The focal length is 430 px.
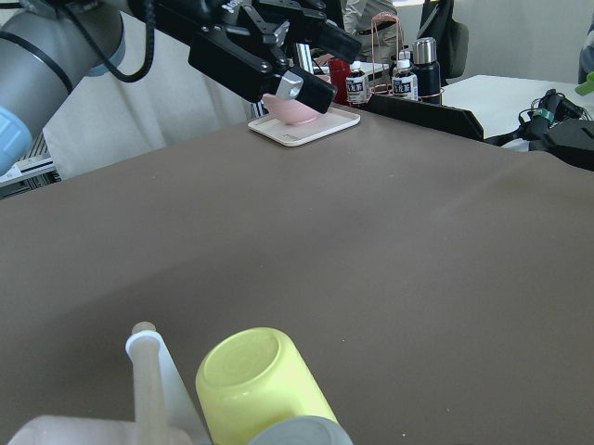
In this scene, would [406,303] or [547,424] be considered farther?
[406,303]

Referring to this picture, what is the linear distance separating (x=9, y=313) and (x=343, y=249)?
19.75 inches

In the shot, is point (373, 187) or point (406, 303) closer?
point (406, 303)

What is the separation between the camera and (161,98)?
5.867 ft

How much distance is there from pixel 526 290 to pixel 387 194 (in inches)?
11.88

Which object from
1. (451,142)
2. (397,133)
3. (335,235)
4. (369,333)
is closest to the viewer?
(369,333)

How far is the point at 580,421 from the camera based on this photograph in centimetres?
32.7

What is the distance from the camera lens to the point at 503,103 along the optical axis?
49.97 inches

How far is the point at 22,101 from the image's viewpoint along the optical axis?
0.334m

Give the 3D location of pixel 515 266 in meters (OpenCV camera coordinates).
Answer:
(0.251, 0.053, 0.496)

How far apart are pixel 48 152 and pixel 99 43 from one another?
1.637 metres

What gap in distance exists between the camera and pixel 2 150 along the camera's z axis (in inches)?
13.05

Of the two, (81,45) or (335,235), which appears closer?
(81,45)

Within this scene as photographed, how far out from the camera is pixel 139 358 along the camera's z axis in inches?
9.03

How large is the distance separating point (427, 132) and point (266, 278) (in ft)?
1.796

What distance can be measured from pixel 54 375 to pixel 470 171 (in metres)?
0.671

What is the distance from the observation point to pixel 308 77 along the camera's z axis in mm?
336

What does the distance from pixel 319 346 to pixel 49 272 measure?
1.721 feet

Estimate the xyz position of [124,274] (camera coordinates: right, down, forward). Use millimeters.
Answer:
(-269, 83, 665)

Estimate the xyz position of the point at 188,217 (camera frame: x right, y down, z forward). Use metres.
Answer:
(-0.204, -0.007, 0.802)

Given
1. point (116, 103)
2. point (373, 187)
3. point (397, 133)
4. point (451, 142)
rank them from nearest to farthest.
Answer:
point (373, 187)
point (451, 142)
point (397, 133)
point (116, 103)

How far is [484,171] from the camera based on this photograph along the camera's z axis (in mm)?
715

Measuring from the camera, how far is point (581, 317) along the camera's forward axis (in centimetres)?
41.2
